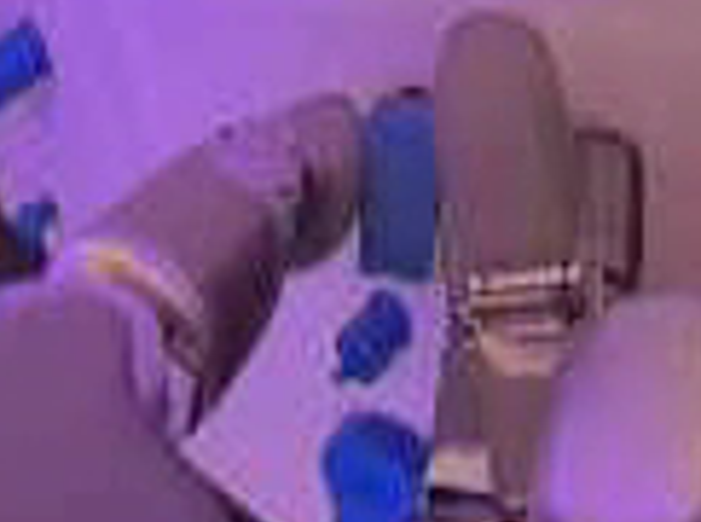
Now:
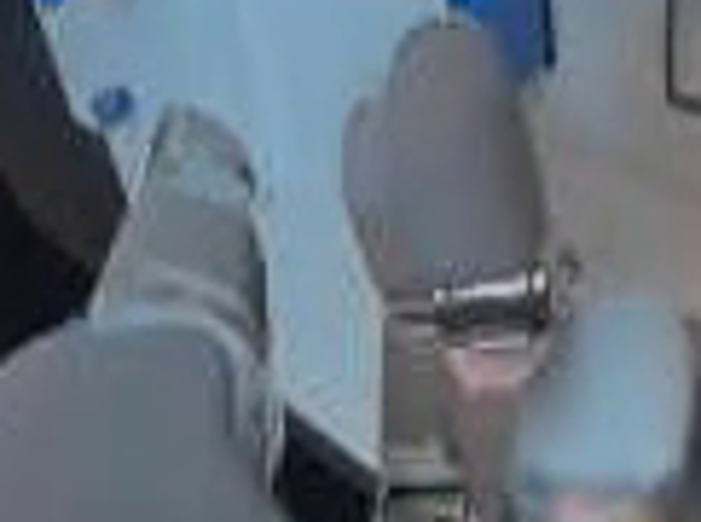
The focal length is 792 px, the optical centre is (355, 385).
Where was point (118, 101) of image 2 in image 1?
[45, 209]
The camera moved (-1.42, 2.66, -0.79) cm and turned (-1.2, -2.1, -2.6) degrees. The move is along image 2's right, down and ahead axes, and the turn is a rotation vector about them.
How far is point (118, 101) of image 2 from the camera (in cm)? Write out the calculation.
In image 1: (45, 209)
Lens distortion: too large to triangulate
Estimated depth ≈ 29.7 cm
